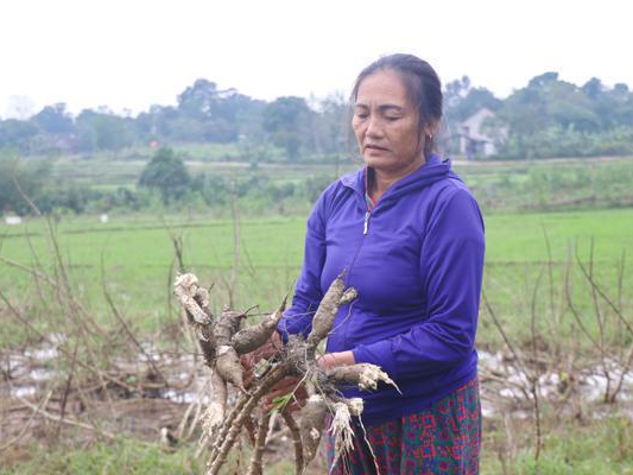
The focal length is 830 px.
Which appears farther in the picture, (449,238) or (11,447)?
(11,447)

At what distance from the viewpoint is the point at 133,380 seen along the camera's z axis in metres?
5.52

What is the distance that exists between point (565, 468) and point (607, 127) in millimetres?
29062

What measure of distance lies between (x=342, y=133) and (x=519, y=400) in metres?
3.16

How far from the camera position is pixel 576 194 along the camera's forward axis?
21.9m

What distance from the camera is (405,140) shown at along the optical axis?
1944 millimetres

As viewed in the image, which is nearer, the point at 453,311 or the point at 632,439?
the point at 453,311

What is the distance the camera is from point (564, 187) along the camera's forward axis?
2224cm

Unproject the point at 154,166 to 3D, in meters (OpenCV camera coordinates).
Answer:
(-4.37, -1.91, 22.57)

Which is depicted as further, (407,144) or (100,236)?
(100,236)

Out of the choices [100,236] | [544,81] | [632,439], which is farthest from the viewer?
[544,81]

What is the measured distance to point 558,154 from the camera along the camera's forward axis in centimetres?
2995

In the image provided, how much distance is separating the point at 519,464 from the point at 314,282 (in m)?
2.12

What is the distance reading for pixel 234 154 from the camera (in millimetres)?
31258

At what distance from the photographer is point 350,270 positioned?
1.91m

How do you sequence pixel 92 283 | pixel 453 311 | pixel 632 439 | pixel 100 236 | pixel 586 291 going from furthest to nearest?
pixel 100 236 → pixel 92 283 → pixel 586 291 → pixel 632 439 → pixel 453 311

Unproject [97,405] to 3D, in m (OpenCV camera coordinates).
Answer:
(-1.29, 0.99, 4.93)

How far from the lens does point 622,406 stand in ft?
16.7

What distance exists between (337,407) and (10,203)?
18489 mm

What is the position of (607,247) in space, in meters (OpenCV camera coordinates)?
(4.84, 0.17, 13.75)

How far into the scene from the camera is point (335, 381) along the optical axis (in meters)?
1.82

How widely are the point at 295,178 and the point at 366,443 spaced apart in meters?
24.6

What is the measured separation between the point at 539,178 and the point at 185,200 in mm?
9466
